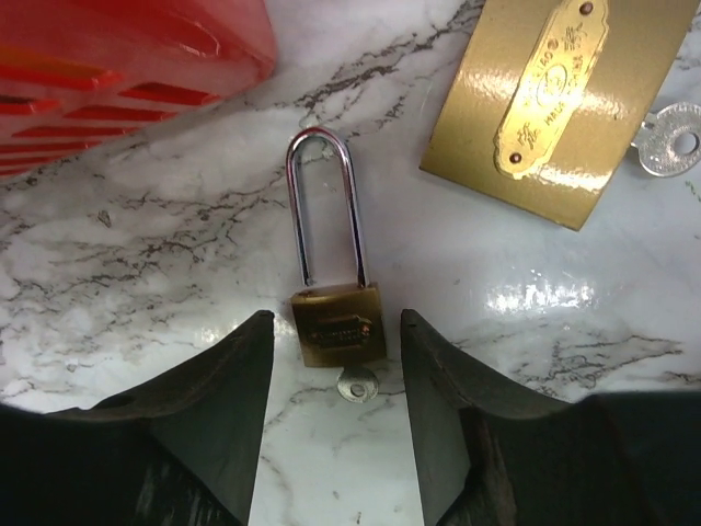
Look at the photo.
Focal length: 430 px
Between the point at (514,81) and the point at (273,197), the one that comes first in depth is the point at (514,81).
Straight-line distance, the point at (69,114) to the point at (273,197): 6.8 centimetres.
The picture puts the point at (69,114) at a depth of 9.3 centimetres.
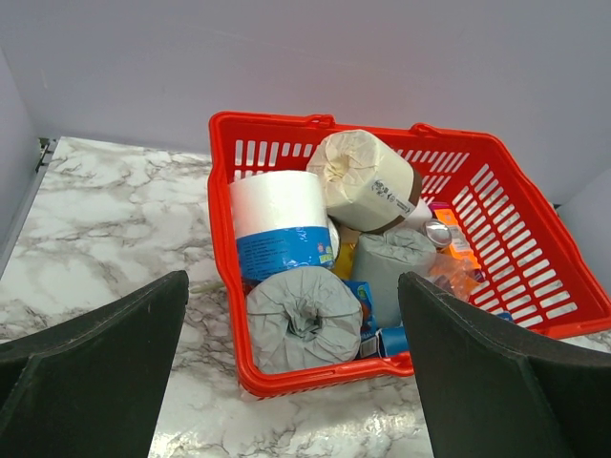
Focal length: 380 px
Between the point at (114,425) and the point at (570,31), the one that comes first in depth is the point at (114,425).
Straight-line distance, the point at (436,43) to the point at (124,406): 64.6 centimetres.
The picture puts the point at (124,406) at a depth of 10.0 centimetres.
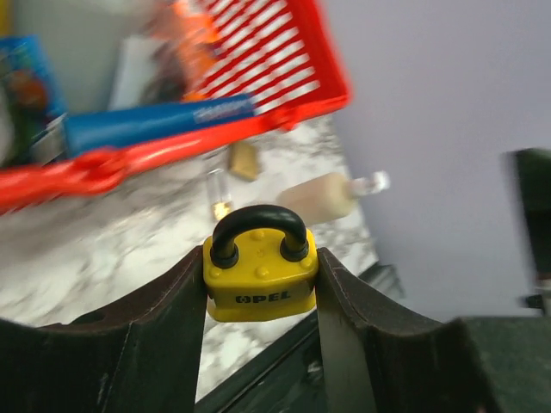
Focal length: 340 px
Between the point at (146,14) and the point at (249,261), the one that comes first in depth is the point at (249,261).
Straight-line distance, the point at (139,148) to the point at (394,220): 73.6 centimetres.
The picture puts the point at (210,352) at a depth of 44.6 centimetres.
